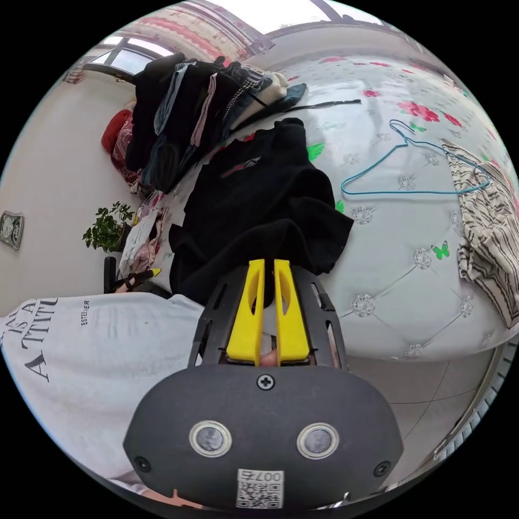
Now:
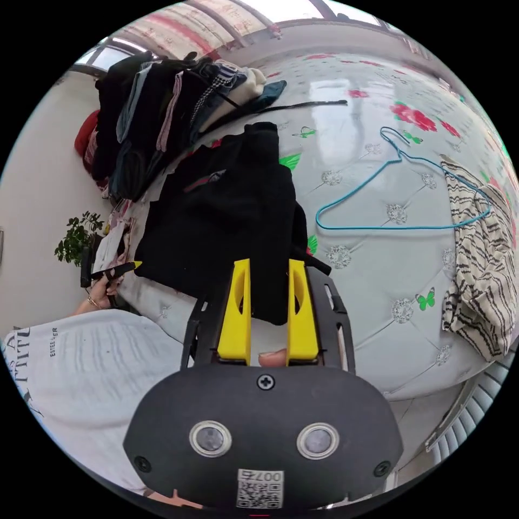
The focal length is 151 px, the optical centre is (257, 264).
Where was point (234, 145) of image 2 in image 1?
[266, 138]
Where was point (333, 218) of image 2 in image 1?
[356, 186]
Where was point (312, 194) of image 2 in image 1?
[336, 171]
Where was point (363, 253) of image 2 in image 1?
[382, 212]
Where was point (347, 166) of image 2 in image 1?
[363, 150]
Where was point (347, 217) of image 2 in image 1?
[366, 186]
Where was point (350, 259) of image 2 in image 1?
[371, 217]
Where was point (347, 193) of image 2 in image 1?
[365, 169]
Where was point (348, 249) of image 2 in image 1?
[369, 209]
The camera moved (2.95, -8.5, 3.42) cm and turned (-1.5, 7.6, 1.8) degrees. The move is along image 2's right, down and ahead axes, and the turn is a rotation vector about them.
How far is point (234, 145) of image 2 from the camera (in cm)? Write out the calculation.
In image 1: (266, 138)
Lens distortion: too large to triangulate
Depth by eye ≈ 34.8 cm
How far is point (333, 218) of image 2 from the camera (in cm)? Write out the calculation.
In image 1: (356, 186)
Lens distortion: too large to triangulate
Depth by eye ≈ 21.7 cm
